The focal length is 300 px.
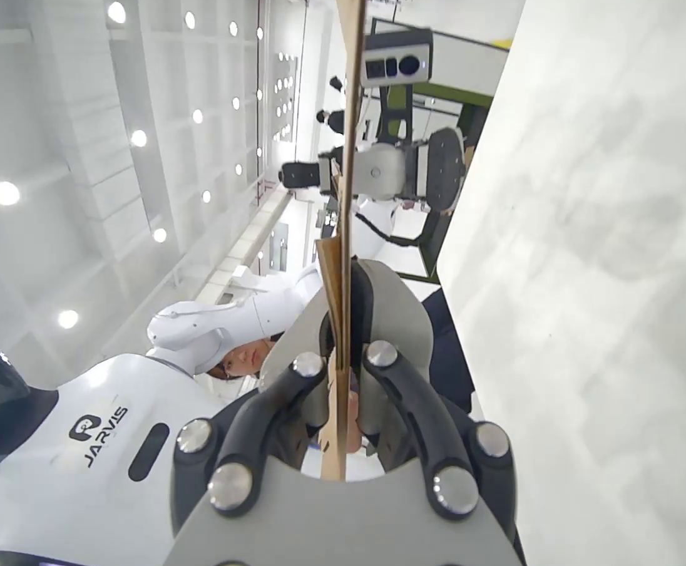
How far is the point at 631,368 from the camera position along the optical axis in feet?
0.686

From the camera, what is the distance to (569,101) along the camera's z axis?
30.1 cm

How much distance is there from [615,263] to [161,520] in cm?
54.3

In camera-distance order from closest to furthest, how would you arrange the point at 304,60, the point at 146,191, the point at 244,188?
the point at 146,191 < the point at 304,60 < the point at 244,188

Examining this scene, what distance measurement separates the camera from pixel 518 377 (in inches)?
13.99

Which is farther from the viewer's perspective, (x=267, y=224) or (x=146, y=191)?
(x=267, y=224)

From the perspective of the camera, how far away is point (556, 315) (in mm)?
302

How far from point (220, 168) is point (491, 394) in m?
5.927

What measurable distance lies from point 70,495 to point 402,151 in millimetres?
486

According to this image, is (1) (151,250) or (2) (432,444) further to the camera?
(1) (151,250)

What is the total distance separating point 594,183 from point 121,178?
198.31 inches

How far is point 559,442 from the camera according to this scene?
0.274m

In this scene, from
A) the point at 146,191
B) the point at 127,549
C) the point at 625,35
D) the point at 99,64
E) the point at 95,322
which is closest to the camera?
the point at 625,35

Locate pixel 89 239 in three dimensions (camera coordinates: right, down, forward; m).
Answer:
(-3.360, -0.581, 3.927)

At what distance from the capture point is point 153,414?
0.386m

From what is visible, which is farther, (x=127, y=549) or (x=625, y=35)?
(x=127, y=549)

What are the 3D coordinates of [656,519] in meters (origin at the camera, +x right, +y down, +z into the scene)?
(0.215, 0.165, 0.169)

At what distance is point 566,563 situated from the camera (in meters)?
0.237

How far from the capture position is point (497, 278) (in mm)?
432

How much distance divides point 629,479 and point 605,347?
0.336 feet

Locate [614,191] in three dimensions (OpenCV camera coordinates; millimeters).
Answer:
(245, -83, 240)

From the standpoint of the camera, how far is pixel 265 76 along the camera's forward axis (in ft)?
18.127

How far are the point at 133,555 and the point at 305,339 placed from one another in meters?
0.420
